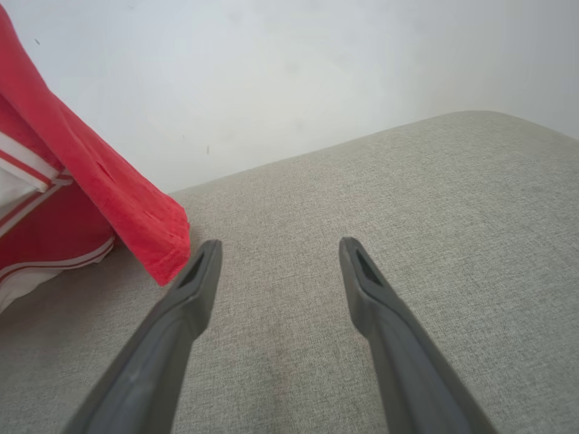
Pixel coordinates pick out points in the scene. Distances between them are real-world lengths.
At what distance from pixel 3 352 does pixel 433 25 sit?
2.139 feet

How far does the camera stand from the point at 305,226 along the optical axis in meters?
0.248

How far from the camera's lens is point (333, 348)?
0.529 feet

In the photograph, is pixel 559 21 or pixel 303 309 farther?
pixel 559 21

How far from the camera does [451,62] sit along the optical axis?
487mm

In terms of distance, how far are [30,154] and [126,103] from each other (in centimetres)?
37.7

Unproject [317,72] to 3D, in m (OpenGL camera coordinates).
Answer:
(0.046, 0.236, -0.479)

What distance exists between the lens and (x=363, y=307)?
0.082m

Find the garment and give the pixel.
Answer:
(25,199)

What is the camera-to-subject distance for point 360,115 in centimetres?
52.4

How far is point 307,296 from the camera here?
19.1cm

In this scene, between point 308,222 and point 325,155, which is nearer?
point 308,222

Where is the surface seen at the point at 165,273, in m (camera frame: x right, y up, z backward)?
(-0.084, -0.039, -0.199)

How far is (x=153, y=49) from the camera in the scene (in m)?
0.438

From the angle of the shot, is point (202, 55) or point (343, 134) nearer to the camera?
point (202, 55)

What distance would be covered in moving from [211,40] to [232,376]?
459 mm

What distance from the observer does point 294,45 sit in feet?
1.492

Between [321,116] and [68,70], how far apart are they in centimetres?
40.6
